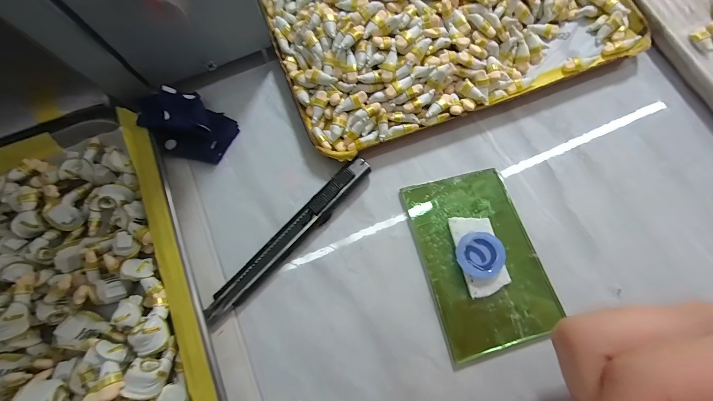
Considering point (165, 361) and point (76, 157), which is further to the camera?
point (76, 157)

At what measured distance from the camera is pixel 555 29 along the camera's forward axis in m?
0.217

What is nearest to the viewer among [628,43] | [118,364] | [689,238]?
[118,364]

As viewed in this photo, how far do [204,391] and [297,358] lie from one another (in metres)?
0.049

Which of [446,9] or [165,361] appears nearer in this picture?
[165,361]

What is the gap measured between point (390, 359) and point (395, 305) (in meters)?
0.029

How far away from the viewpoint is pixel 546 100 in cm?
21.1

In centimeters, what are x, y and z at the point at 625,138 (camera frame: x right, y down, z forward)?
(18.1, -4.2, 20.2)

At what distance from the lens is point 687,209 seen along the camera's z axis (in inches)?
7.42

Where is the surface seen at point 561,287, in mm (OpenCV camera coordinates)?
(121, 51, 177)

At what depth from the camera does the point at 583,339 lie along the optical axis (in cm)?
10.4

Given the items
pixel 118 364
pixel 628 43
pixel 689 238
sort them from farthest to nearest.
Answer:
pixel 628 43
pixel 689 238
pixel 118 364

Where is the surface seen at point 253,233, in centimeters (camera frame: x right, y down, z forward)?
(-6.7, 2.2, 19.5)

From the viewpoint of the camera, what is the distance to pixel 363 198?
0.654 ft

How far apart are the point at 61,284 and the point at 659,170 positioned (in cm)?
36.6

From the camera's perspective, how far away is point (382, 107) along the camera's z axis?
0.196 meters

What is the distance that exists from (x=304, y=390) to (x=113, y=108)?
8.38 inches

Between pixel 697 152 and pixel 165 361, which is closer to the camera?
pixel 165 361

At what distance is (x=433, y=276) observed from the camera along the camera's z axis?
181 millimetres

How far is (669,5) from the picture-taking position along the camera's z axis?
0.225 metres

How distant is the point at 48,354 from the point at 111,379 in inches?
2.35

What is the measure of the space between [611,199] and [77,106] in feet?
1.154

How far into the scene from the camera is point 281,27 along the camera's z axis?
21.3 centimetres
